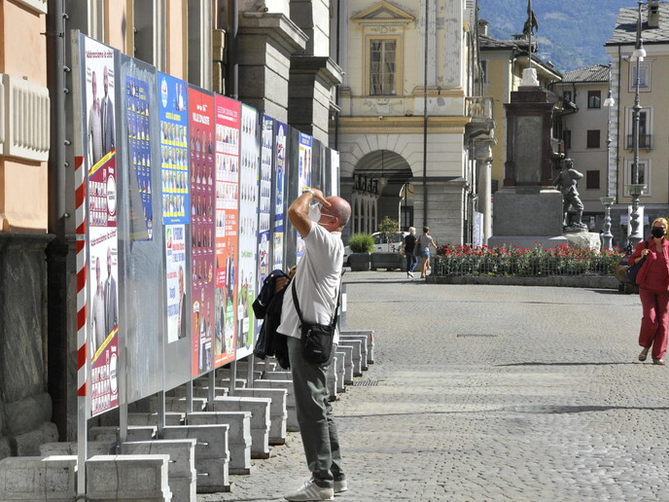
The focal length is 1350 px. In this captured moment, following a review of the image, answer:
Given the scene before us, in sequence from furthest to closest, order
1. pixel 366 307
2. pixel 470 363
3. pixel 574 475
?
pixel 366 307 > pixel 470 363 > pixel 574 475

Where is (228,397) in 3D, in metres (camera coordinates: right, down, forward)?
(-0.75, 1.04, 9.57)

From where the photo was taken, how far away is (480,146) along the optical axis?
62632 millimetres

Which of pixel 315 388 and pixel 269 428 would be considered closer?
pixel 315 388

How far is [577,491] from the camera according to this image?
8.07m

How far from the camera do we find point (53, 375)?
9624 mm

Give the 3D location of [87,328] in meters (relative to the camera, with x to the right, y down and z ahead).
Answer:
(-1.23, 0.39, 6.71)

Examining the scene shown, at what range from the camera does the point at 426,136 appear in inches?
2111

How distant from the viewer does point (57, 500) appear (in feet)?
22.8

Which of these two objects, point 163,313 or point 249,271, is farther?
point 249,271

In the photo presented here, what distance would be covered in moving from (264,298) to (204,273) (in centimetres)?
85

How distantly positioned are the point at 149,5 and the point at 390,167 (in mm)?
46559

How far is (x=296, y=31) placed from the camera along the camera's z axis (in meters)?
16.1

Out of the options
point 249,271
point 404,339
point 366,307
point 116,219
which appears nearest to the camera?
point 116,219

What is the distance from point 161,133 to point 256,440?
248 cm

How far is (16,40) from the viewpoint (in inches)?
375

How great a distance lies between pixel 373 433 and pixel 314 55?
8.82 metres

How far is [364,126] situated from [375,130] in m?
0.50

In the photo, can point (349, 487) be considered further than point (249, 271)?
No

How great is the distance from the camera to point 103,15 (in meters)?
11.4

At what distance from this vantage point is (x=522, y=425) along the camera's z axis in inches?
429

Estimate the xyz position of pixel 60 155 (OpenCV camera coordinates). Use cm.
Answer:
(-210, -74, 1034)

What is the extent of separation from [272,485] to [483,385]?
5.78m
